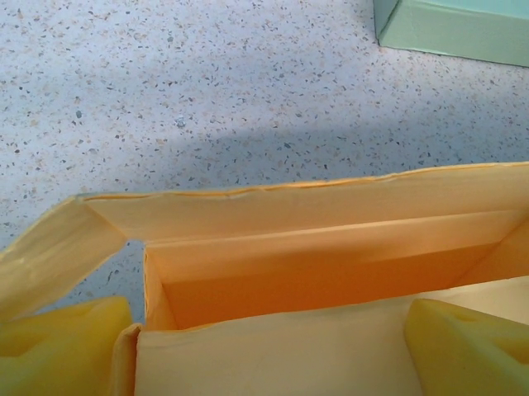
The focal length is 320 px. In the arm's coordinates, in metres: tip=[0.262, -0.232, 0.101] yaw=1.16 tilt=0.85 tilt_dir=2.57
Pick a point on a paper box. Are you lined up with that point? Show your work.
Paper box: pixel (289, 260)
Going straight down, the gripper lands at: (268, 315)
Error right in the image ≈ 0.011 m
Error up in the image ≈ 0.019 m
Image right, in the arm's axes = (cos(yaw), sin(yaw)) = (cos(1.16), sin(1.16)) = (0.399, 0.917)
Image up, in the arm's axes = (-sin(yaw), cos(yaw)) = (-0.917, 0.399)
Move = error right × image right + error up × image up = 0.011 × (0.399, 0.917) + 0.019 × (-0.917, 0.399) = (-0.013, 0.018) m
Goal = tip + move = (0.262, -0.232) + (-0.013, 0.018) = (0.249, -0.214) m
Length of the move = √((-0.013)² + 0.018²) = 0.022 m
Lined up (within 0.02 m)? 0.022 ≥ 0.02, so no
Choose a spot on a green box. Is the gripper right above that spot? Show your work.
Green box: pixel (474, 29)
Going straight down, the gripper lands at: (268, 315)
Error right in the image ≈ 0.169 m
Error up in the image ≈ 0.205 m
Image right, in the arm's axes = (cos(yaw), sin(yaw)) = (cos(1.16), sin(1.16)) = (0.399, 0.917)
Image up, in the arm's axes = (-sin(yaw), cos(yaw)) = (-0.917, 0.399)
Move = error right × image right + error up × image up = 0.169 × (0.399, 0.917) + 0.205 × (-0.917, 0.399) = (-0.121, 0.237) m
Goal = tip + move = (0.262, -0.232) + (-0.121, 0.237) = (0.141, 0.005) m
Length of the move = √((-0.121)² + 0.237²) = 0.266 m
Lined up (within 0.02 m)? 0.266 ≥ 0.02, so no
